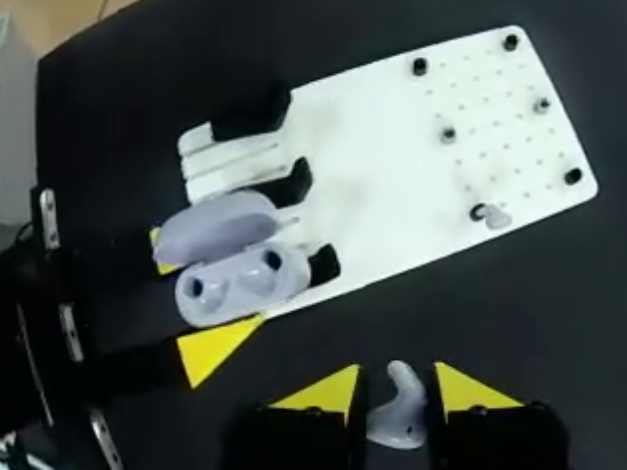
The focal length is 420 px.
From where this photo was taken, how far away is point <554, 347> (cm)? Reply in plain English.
The distance from the camera to point <554, 347> is 26.0 cm.
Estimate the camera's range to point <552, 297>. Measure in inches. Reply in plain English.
The distance between the lens and point <552, 297> is 10.4 in.
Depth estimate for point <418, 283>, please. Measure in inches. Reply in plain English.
Point <418, 283> sits 11.2 in from the camera.
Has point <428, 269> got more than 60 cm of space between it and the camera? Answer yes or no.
no
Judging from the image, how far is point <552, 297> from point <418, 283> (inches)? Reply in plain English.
The straight-line distance between point <552, 297> and point <418, 283> is 3.9 in.
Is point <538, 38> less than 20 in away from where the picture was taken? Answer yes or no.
yes
